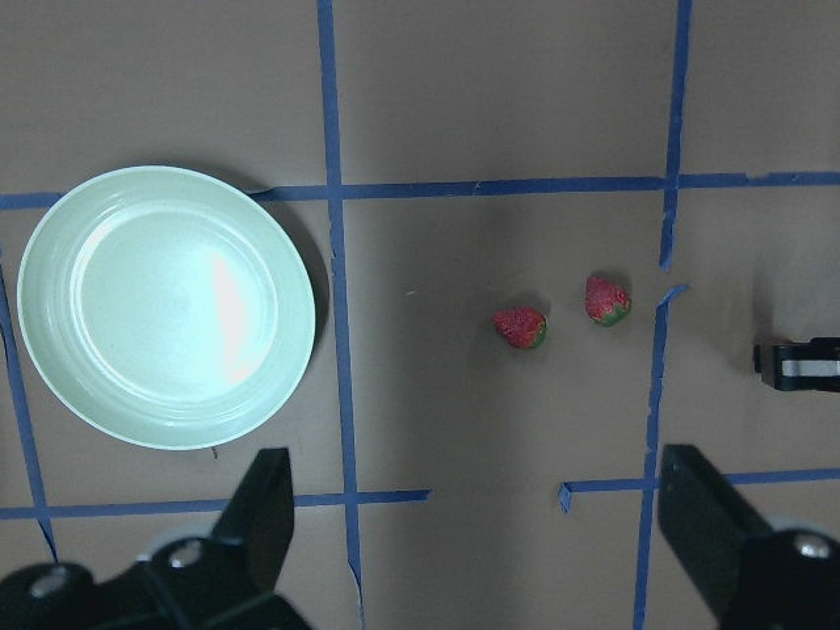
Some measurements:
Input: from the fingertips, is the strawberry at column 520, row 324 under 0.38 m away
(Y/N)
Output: Y
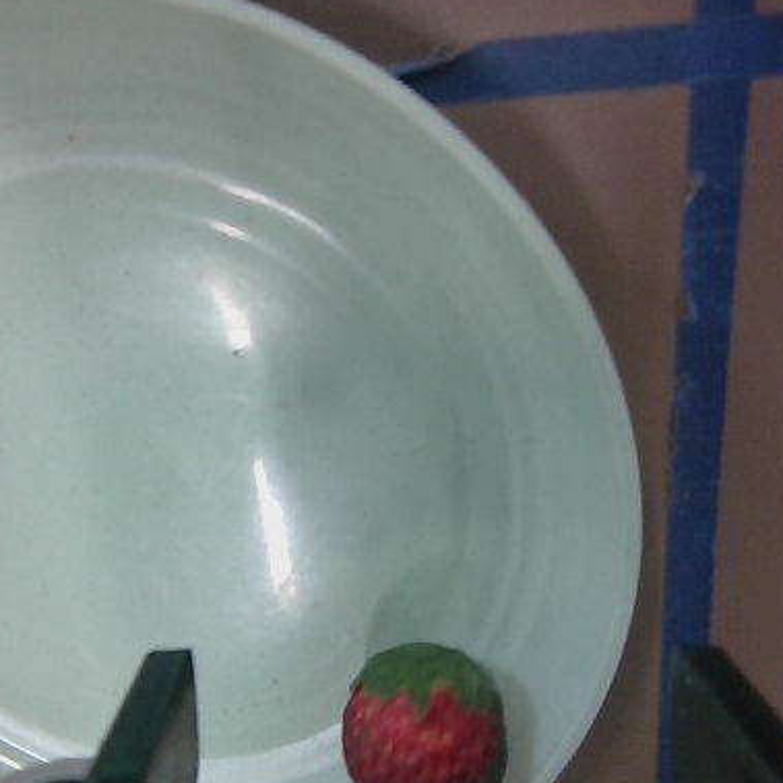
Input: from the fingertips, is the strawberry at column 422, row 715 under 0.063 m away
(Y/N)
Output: Y
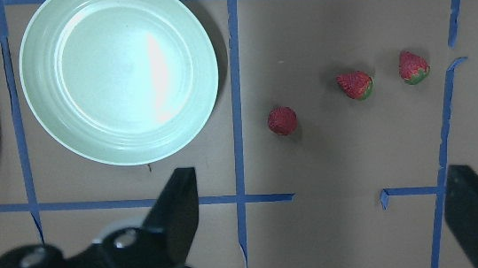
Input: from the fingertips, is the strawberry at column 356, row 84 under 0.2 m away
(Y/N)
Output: N
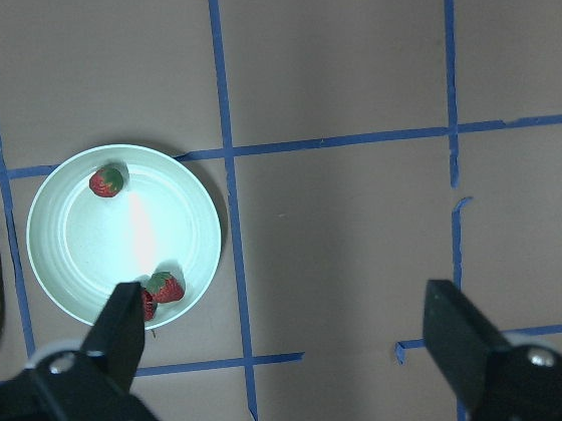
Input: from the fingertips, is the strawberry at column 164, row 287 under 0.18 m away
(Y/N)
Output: N
